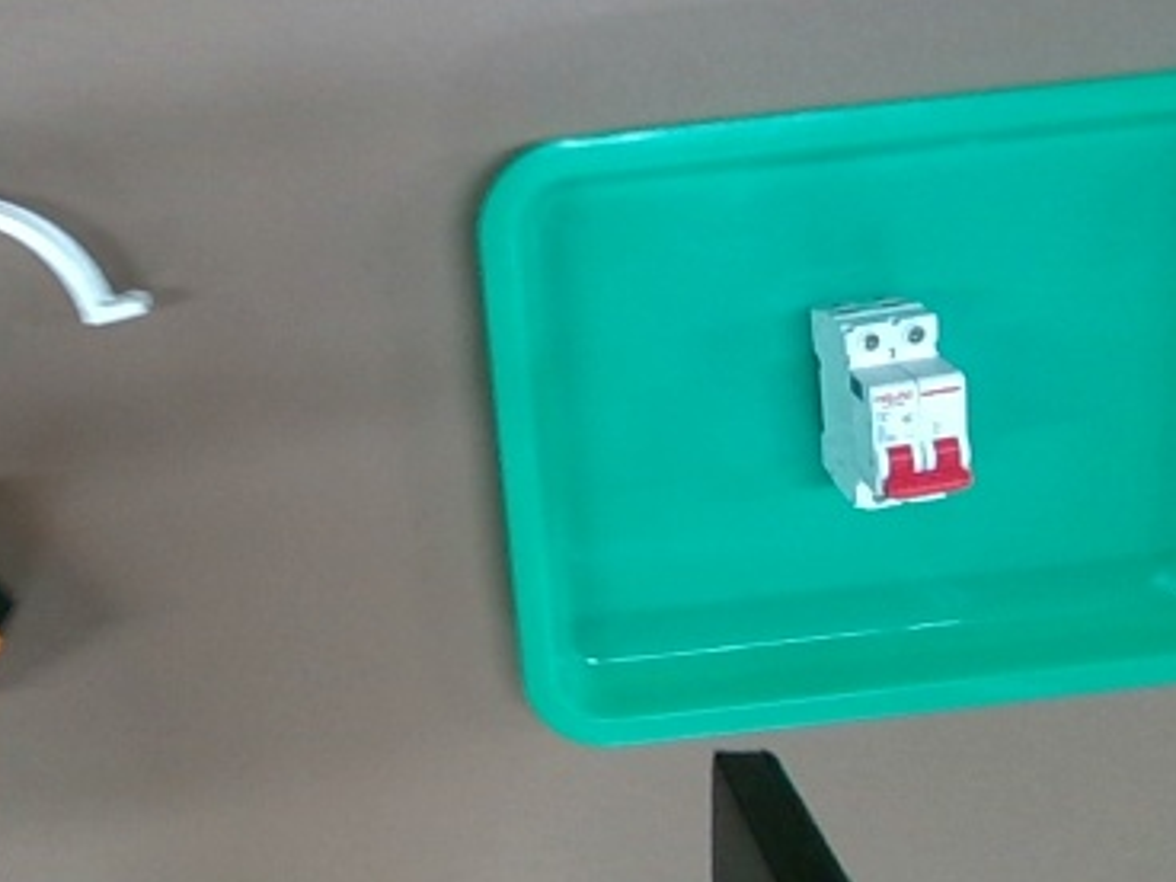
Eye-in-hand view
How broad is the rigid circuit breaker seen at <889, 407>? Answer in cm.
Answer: 5.8cm
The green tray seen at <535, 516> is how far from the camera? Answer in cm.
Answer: 50.3cm
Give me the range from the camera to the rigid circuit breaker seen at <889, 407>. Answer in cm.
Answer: 45.6cm
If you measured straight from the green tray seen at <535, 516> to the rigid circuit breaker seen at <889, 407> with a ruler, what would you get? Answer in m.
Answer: 0.143m
